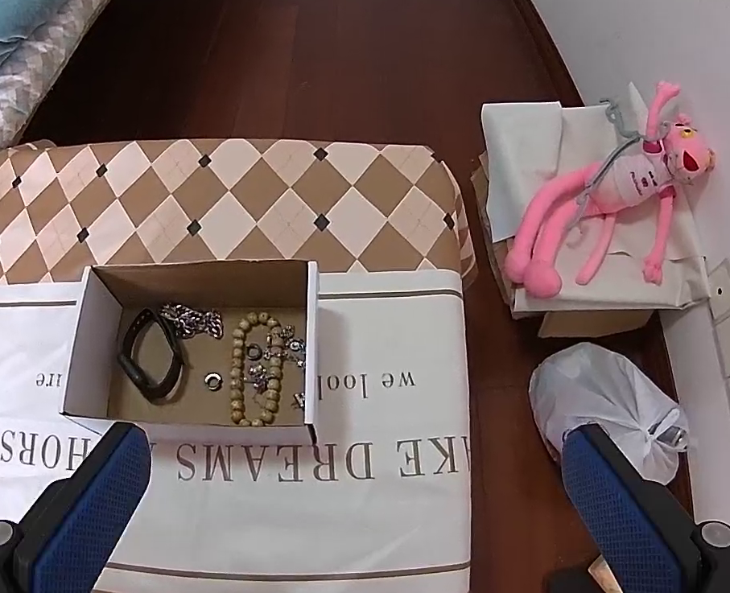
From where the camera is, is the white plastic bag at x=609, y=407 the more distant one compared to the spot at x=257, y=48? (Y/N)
N
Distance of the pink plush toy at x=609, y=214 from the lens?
about 31.5 in
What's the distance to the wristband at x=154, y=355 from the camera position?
about 15.2 in
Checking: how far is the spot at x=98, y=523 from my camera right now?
about 3.2 in
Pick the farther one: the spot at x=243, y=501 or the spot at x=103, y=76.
the spot at x=103, y=76
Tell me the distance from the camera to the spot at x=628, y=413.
about 26.3 in
